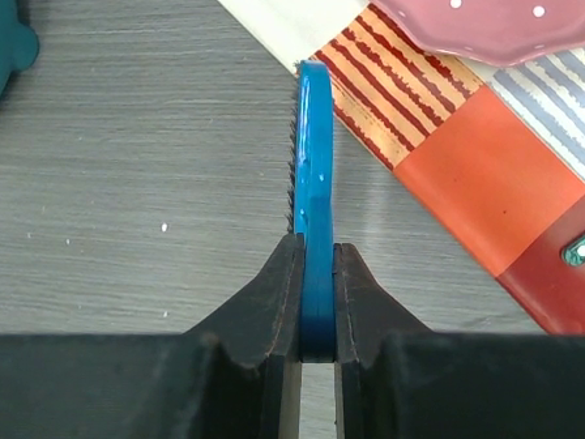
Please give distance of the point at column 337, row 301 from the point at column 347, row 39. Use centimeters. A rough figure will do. They're about 27 centimetres apart.
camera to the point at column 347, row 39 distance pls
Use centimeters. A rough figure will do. It's roughly 33 centimetres from the lens.
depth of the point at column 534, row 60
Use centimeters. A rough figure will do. That's 30 centimetres.
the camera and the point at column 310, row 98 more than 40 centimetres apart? no
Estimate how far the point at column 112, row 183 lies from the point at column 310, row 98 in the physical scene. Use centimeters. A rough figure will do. It's about 25 centimetres.
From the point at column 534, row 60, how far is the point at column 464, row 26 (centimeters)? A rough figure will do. It comes to 5 centimetres.
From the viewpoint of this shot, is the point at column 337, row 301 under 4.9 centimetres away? no
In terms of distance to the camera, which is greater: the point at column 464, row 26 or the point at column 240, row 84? The point at column 240, row 84 is the more distant one.
